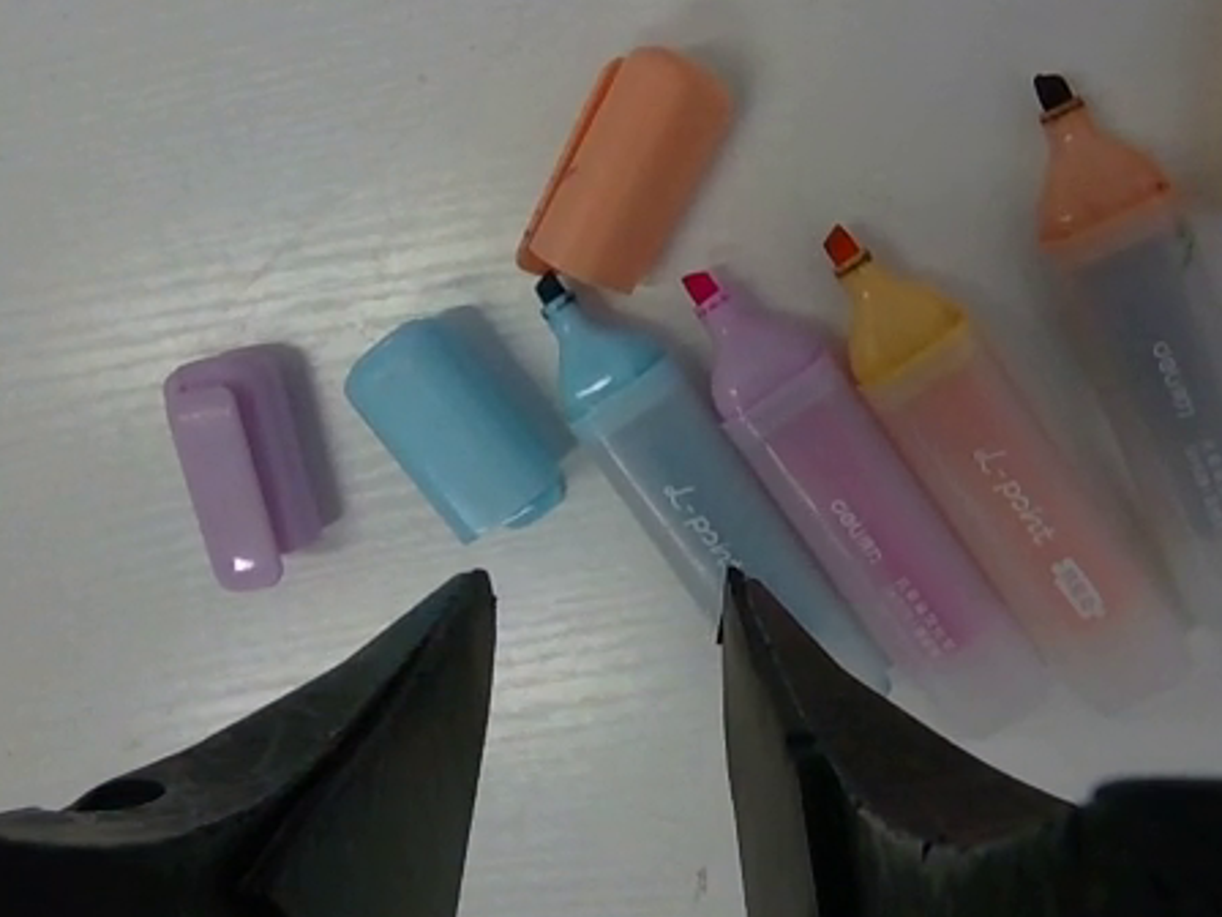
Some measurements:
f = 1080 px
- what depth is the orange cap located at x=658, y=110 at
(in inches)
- about 6.9 inches
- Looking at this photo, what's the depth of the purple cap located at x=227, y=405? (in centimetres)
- about 20.3 centimetres
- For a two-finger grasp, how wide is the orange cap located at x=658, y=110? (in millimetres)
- about 23 millimetres
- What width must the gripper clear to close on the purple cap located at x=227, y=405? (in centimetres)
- about 2.2 centimetres
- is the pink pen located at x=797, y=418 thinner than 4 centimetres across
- yes
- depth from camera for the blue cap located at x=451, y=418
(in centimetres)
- about 19.7 centimetres
